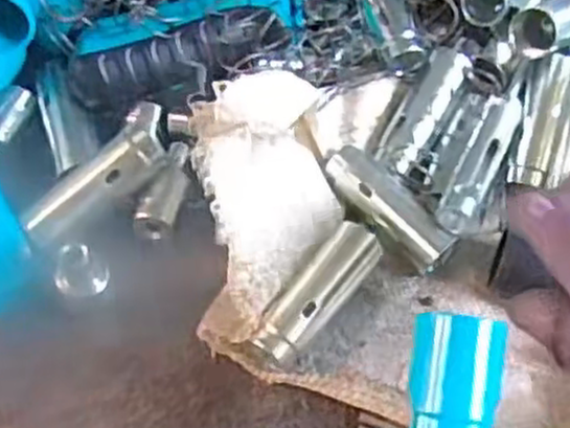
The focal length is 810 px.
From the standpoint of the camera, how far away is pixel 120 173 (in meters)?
0.366

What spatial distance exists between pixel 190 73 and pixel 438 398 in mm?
215

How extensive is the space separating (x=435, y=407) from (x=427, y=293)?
0.125 meters

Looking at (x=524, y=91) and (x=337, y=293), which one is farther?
(x=524, y=91)

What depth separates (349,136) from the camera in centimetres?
40.2

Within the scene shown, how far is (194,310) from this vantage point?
364 millimetres

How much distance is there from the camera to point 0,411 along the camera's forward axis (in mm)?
345

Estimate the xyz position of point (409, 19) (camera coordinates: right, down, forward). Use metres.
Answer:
(0.063, -0.099, 0.407)

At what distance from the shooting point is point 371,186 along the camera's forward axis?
375mm

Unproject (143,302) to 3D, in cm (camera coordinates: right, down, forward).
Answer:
(-6.3, 4.0, 36.6)

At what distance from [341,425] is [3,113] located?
0.223m

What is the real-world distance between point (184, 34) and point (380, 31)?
9.7cm

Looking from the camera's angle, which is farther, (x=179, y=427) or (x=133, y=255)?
(x=133, y=255)

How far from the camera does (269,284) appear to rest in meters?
0.347

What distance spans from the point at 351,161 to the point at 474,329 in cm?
14.8

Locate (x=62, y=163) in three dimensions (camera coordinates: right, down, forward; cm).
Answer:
(-10.5, -2.4, 38.6)

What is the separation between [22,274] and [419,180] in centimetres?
18.6

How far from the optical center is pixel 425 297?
369 millimetres

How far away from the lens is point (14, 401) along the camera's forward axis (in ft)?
1.130

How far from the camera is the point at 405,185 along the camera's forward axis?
1.247 ft

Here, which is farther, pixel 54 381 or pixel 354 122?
pixel 354 122
